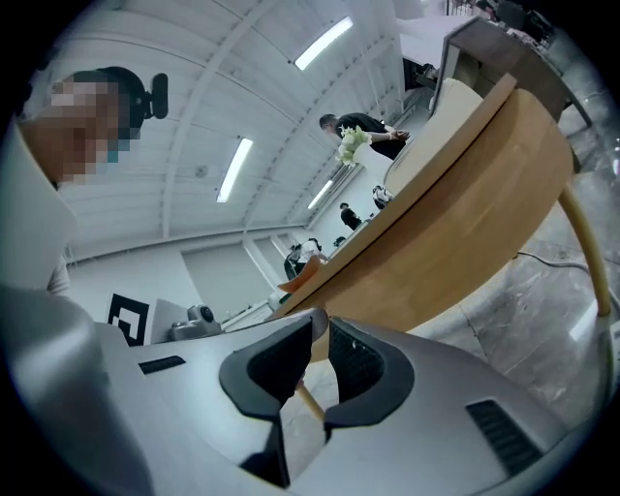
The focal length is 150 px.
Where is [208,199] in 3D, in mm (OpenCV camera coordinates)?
(-2045, -898, 2311)

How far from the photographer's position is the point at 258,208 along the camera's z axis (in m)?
3.30

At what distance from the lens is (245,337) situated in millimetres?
66

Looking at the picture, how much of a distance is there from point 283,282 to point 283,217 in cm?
224.6

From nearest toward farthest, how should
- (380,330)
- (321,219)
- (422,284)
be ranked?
(380,330), (422,284), (321,219)

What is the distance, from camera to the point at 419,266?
130 mm

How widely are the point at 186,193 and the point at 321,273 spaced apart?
292.4cm

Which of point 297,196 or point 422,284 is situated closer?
point 422,284

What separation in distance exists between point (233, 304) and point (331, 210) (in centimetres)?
397.3

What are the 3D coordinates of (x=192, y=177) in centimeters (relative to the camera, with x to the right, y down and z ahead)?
(-198.0, -109.3, 176.9)

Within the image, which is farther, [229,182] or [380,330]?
[229,182]

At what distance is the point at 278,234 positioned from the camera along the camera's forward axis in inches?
183.95

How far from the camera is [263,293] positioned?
119.82 inches

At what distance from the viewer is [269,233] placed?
435.5 cm

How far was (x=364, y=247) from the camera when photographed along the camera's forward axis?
135mm

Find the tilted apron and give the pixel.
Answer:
(455,224)

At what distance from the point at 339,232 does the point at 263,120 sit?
384.3 centimetres

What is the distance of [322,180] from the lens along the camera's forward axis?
416.3 cm
